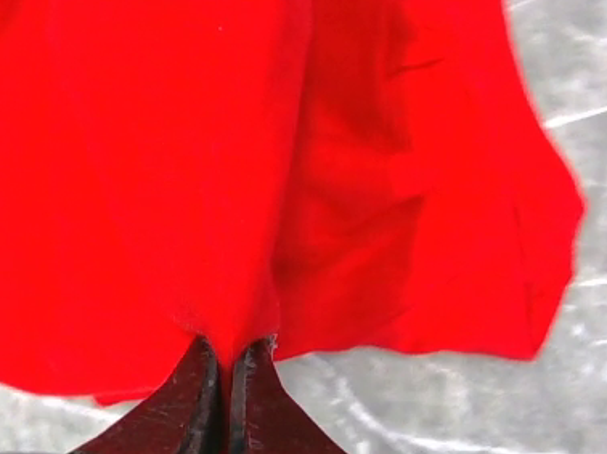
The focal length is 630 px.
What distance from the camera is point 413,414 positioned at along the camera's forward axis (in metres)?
0.263

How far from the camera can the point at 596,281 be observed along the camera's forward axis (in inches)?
10.00

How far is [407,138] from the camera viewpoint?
0.780ft

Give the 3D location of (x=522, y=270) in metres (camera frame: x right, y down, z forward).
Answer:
(0.081, 0.016, 0.242)

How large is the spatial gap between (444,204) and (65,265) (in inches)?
5.65

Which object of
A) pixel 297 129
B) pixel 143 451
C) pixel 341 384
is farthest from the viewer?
pixel 341 384

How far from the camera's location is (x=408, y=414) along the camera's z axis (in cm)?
26.3

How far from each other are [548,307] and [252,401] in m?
0.184

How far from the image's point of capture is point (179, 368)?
0.378 ft

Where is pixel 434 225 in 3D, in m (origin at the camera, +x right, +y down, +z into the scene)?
(0.048, 0.000, 0.239)

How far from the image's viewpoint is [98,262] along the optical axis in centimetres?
22.8

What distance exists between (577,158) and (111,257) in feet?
0.583

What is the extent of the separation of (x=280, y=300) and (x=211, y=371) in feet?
0.397

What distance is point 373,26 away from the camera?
23.3cm

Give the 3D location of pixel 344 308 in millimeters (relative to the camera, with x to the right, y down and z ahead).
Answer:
(15, 31, 240)

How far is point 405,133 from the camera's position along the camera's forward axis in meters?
0.238

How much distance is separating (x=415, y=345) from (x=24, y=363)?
16.0cm

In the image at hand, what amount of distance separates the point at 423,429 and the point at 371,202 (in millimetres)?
101

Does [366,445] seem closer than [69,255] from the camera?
No

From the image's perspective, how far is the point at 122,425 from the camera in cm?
8.6

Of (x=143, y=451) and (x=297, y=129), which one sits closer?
(x=143, y=451)

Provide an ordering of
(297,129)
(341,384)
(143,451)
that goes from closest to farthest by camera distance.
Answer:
(143,451) < (297,129) < (341,384)
